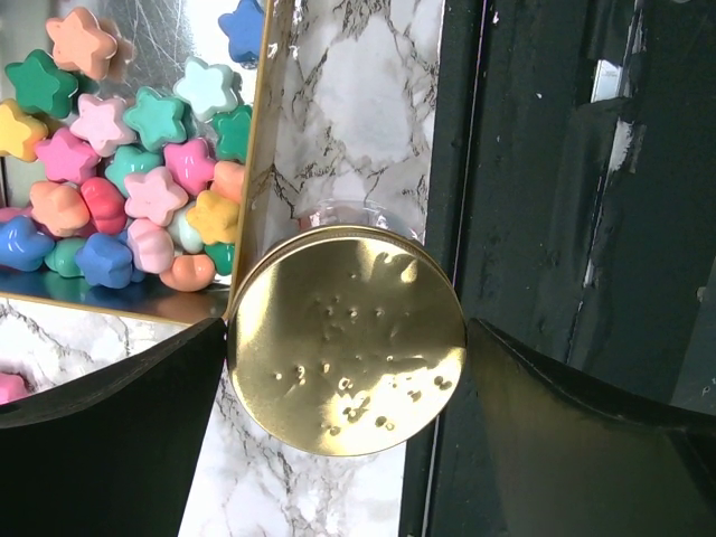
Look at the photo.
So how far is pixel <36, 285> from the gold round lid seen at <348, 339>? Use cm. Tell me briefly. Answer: Straight-line distance, pixel <36, 285> to the gold round lid seen at <348, 339>: 12.7 centimetres.
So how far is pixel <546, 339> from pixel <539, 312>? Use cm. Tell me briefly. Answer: Straight-line distance, pixel <546, 339> to pixel <539, 312>: 1.6 centimetres.
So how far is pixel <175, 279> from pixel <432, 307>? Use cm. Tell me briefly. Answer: Straight-line distance, pixel <175, 279> to pixel <432, 307>: 11.1 centimetres.
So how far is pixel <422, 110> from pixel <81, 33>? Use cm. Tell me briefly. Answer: Straight-line distance, pixel <422, 110> to pixel <81, 33>: 13.4 centimetres.
